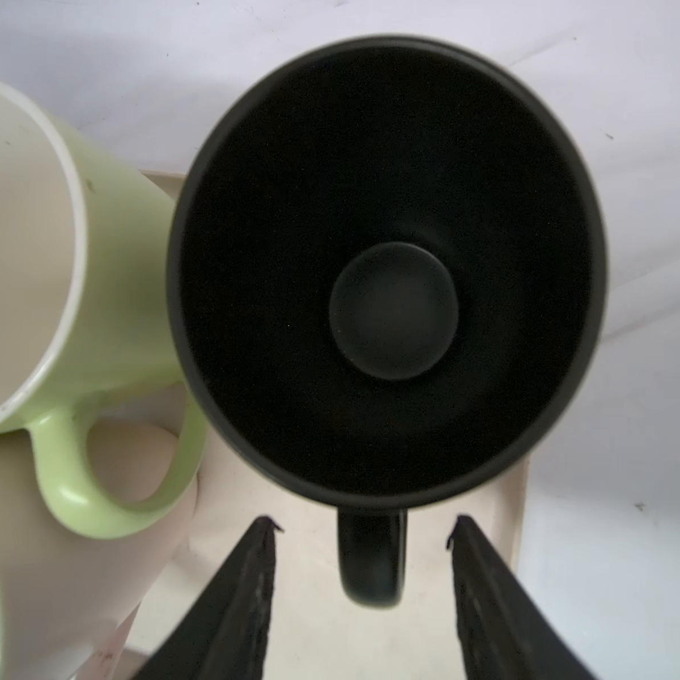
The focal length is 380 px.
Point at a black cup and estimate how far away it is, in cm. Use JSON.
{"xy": [386, 246], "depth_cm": 17.3}
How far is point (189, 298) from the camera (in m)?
0.08
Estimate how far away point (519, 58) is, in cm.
18.0
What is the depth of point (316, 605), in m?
0.17
